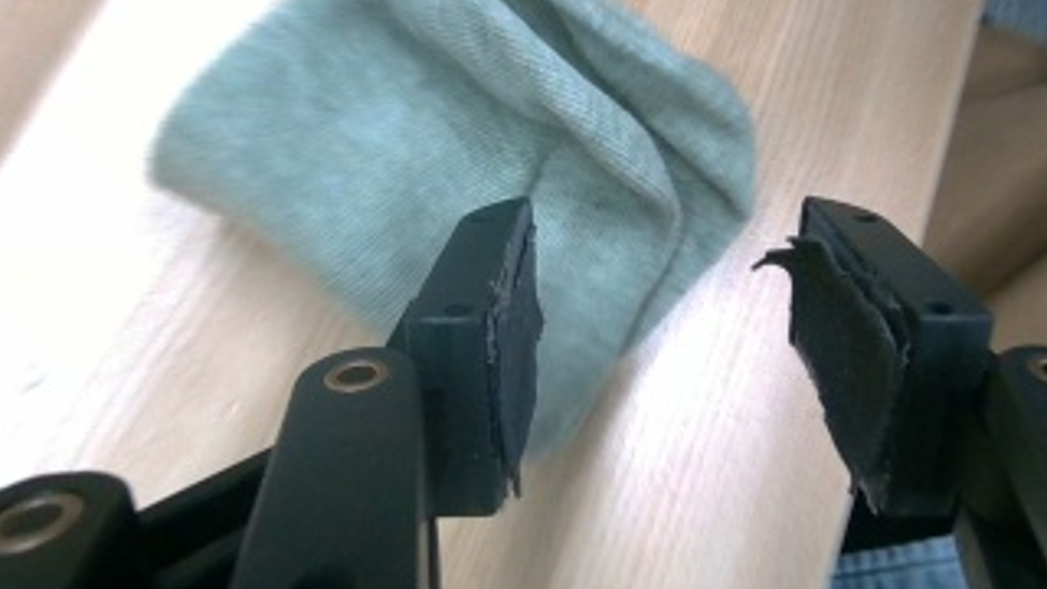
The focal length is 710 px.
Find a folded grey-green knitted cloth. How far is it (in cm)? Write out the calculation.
Pixel: (466, 155)
Edges: (274, 11), (675, 299)
Size in pixels = sqrt((675 - 274)^2 + (299 - 11)^2) = 494 px
Real size: about 9.0 cm
Distance from the camera = focal length * real size / size in pixels = 710 * 9.0 / 494 = 12.9 cm
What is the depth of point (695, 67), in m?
0.14
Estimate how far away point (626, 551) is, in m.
0.14
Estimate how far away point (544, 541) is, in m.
0.14
